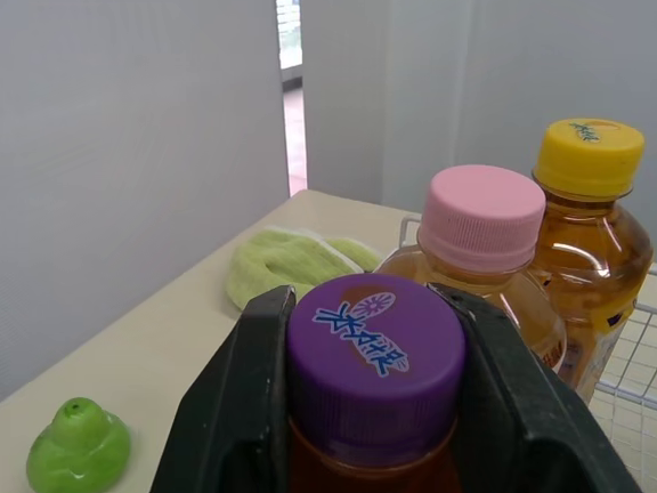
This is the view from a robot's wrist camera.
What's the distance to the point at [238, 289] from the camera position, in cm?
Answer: The camera is 53.5 cm from the point at [238, 289].
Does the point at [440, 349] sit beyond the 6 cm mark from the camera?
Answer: Yes
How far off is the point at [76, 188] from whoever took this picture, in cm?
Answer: Approximately 53.4 cm.
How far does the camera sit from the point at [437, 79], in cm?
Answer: It's about 87.3 cm away.
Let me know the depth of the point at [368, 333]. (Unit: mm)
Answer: I'd estimate 74 mm.
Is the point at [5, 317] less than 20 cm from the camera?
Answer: No
